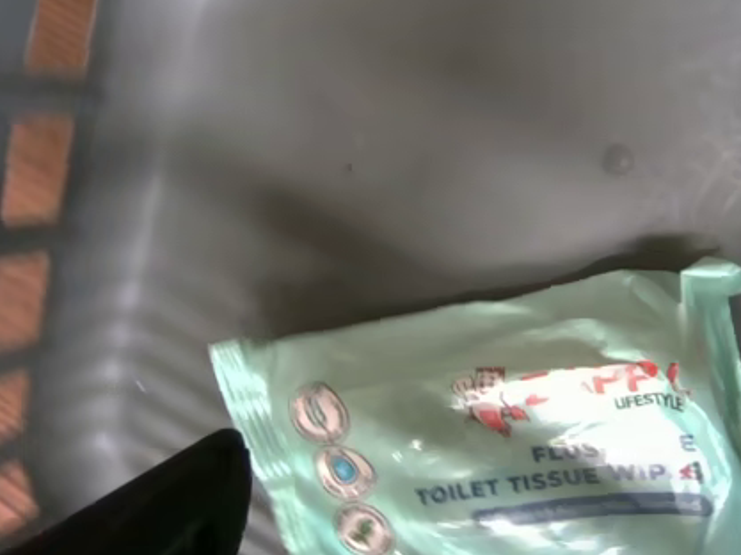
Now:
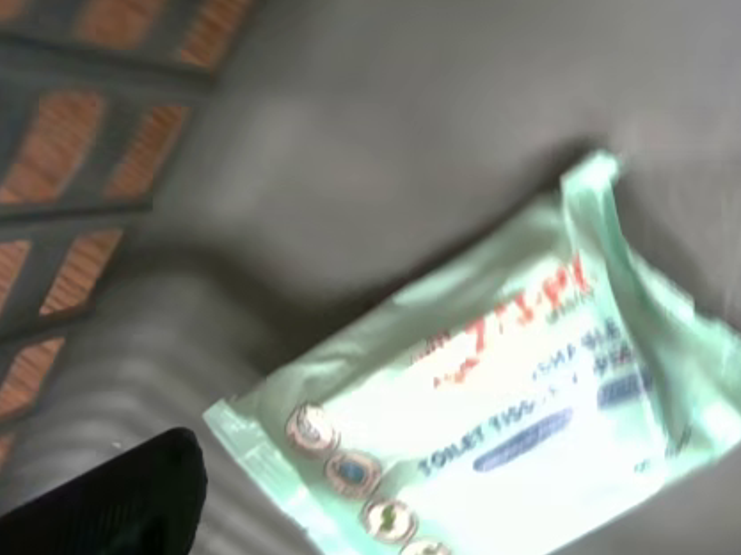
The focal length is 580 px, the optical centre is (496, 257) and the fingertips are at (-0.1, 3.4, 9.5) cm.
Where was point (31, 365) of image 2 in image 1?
[18, 283]
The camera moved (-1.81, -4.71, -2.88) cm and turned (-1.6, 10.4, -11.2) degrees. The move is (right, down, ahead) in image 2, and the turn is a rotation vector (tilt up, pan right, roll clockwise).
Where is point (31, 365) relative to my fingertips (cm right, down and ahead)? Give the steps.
Match in image 1: (18, 283)
Lens distortion: small
Without the rotation = (18, 283) rotated by (1.6, -10.4, 11.2) degrees = (-186, 147)
Shift in y = 147 - 365 = -218 px
Pixels from centre = 147 - 257 = -110 px
Depth = (focal length * move down - pixels from centre * move ahead) / shift = (580 * (-4.71) - (-110) * (-2.88)) / (-218) = (-2731.8 - 316.8) / (-218) = -3048.6 / (-218) = 14.0 cm
Right of the camera: about -11.4 cm
Down from the camera: about 2.6 cm
From the fingertips = (right, down, depth) - fingertips = (-11.4, 2.6, 14.0) - (-0.1, 3.4, 9.5) = (-11.3, -0.8, 4.5) cm
Between the fingers? no
